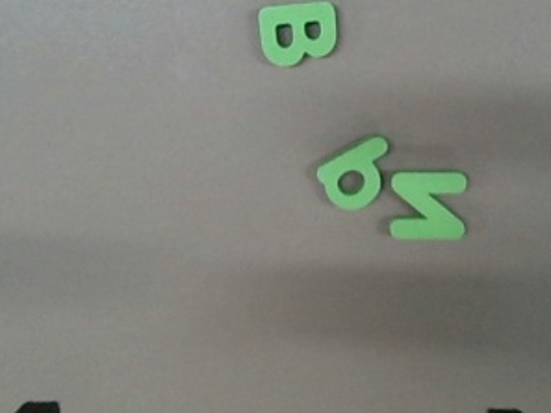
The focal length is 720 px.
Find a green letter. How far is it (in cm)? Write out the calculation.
Pixel: (414, 189)
Endpoints: (428, 173), (428, 239)
Apparent size = 239 - 173 = 66 px
Physical size: about 2.9 cm
Depth = focal length * physical size / apparent size = 720 * 2.9 / 66 = 31.6 cm
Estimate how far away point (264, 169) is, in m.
0.31
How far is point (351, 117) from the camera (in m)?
0.31
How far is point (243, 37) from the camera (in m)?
0.30
